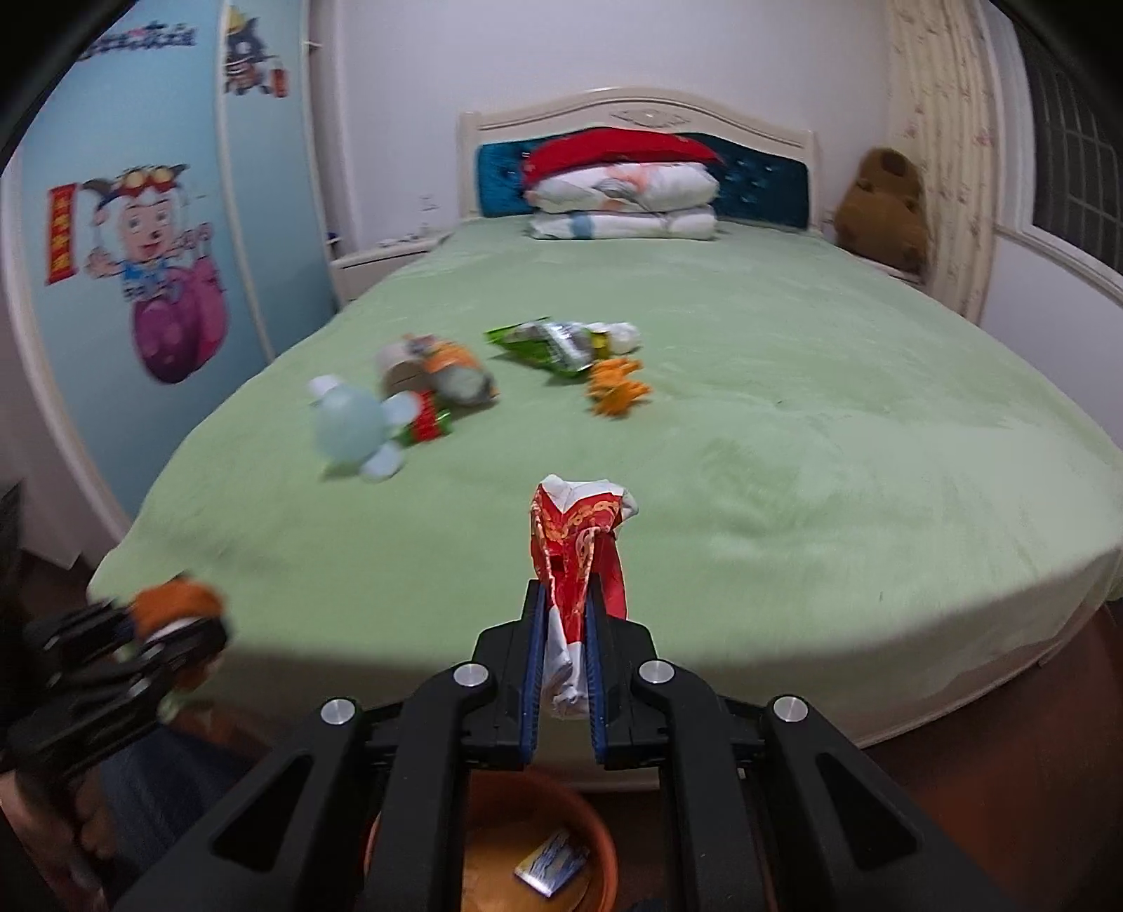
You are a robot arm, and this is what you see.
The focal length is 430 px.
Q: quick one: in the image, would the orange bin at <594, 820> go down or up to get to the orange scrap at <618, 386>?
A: up
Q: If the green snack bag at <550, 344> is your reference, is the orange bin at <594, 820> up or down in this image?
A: down
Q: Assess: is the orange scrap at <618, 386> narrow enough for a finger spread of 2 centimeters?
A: no
